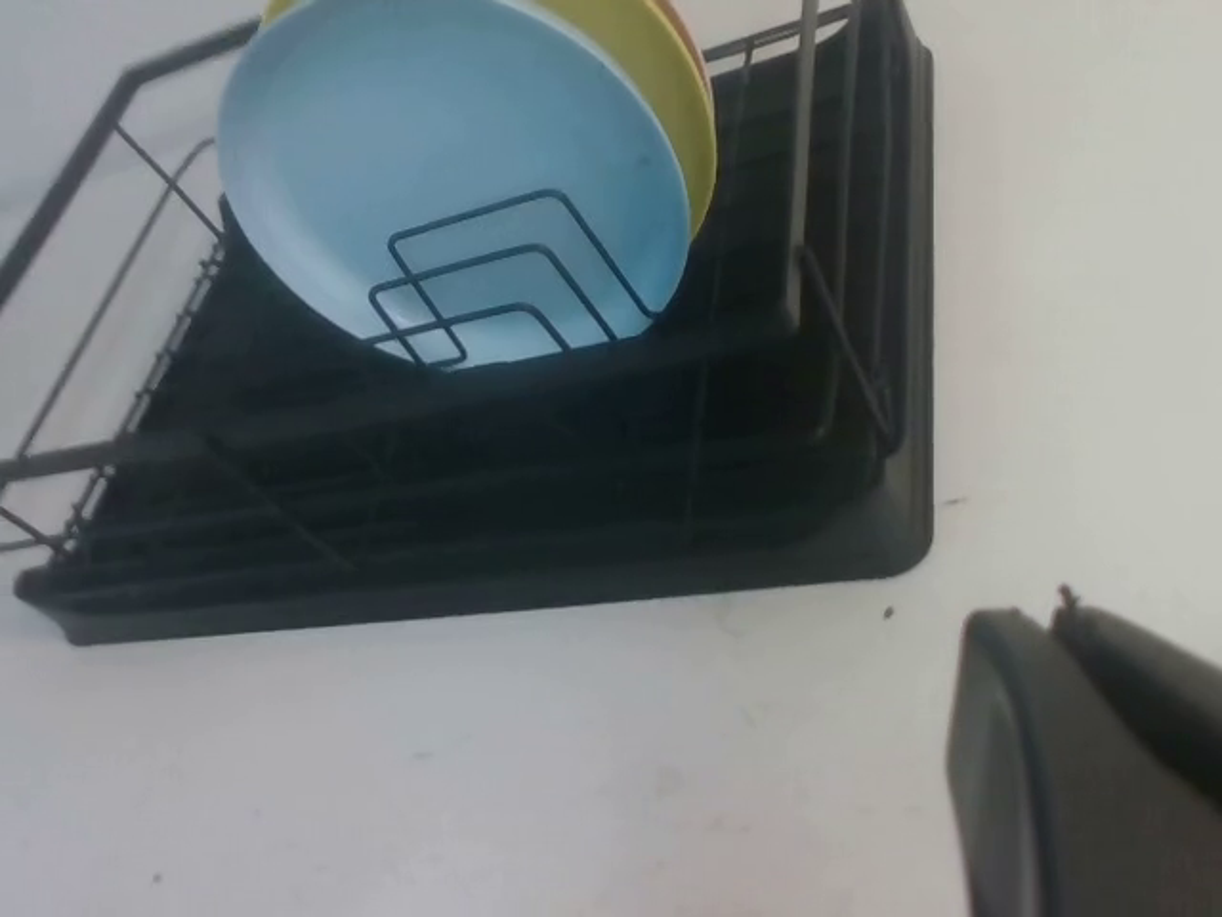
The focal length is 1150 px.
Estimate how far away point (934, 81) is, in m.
0.552
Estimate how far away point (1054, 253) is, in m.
0.455
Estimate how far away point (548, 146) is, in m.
0.443
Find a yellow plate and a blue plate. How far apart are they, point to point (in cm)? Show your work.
Yellow plate: pixel (631, 29), depth ~ 41.2 cm
Blue plate: pixel (379, 119), depth ~ 44.7 cm
Gap in the image plane ~ 9.8 cm
Depth gap = 44.7 - 41.2 = 3.5 cm
Straight-line distance = sqrt(gap in the image plane**2 + depth gap**2) = sqrt(9.8**2 + 3.5**2) = 10.4 cm
